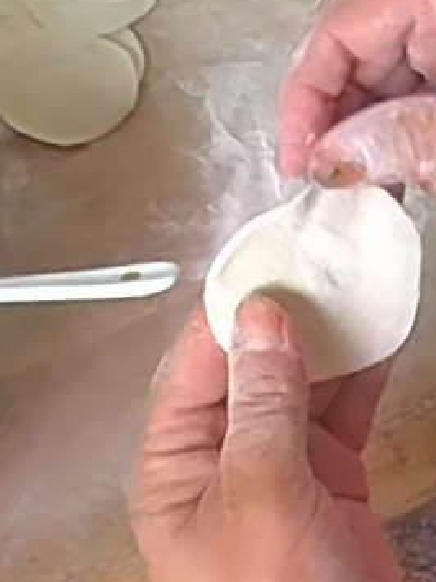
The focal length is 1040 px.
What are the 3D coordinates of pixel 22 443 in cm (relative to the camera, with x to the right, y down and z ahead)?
(-7.0, 5.5, 37.6)

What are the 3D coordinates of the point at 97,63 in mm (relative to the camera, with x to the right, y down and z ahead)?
(-51, -96, 435)

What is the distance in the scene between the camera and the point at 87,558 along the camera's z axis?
0.355 metres

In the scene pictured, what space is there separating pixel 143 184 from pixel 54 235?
41 mm

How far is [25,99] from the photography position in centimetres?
43.0

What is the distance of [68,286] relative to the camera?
292mm

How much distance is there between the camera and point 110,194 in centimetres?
41.5

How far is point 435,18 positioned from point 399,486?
0.172 metres

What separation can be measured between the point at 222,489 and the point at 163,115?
0.210 metres

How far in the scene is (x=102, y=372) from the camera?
0.386 metres

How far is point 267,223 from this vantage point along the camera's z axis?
0.266m

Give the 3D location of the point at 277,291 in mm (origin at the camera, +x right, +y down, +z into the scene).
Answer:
(16, 0, 275)

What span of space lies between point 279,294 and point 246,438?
0.131 ft

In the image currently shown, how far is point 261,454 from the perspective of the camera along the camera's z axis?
25.5 centimetres

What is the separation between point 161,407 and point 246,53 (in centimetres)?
21.3

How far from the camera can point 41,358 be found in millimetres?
388

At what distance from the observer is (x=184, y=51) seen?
43.9 cm
